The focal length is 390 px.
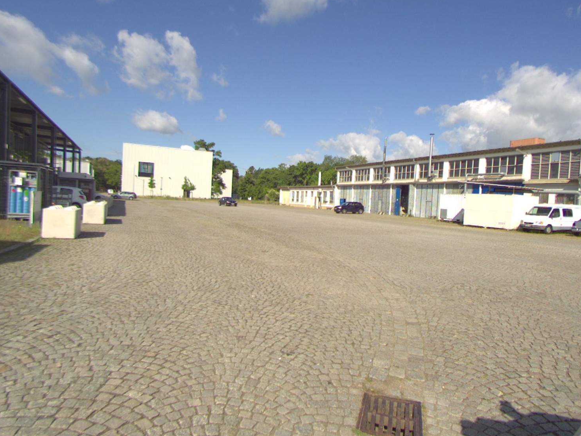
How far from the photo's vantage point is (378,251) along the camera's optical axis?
1186 centimetres

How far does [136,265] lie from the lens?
25.5ft

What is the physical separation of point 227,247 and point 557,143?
33873 mm

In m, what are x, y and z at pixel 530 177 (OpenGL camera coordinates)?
(22.15, 3.62, -35.66)

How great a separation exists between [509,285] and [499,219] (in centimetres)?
2616

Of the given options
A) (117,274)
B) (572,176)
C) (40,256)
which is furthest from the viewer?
(572,176)

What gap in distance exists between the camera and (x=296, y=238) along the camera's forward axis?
15.8 m

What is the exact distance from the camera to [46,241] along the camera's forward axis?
34.2 feet

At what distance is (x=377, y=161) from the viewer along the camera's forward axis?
186 ft

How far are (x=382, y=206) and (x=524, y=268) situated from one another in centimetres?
4775

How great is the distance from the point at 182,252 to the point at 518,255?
1000 centimetres

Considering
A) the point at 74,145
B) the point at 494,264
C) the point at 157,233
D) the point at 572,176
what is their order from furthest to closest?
the point at 74,145
the point at 572,176
the point at 157,233
the point at 494,264

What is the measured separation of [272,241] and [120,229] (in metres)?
5.90

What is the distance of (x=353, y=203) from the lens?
53.4 metres

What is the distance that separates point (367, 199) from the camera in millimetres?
59911

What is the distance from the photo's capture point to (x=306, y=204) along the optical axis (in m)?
78.6

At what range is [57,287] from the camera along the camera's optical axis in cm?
568

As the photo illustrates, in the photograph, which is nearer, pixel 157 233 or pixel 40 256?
pixel 40 256

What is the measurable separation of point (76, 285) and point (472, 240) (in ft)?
50.4

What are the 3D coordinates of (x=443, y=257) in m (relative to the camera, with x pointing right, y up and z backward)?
(4.22, -1.06, -10.68)

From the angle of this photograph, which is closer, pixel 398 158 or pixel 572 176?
pixel 572 176

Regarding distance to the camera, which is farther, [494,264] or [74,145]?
[74,145]

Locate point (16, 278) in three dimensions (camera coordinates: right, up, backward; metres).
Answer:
(-4.26, -0.91, -6.14)
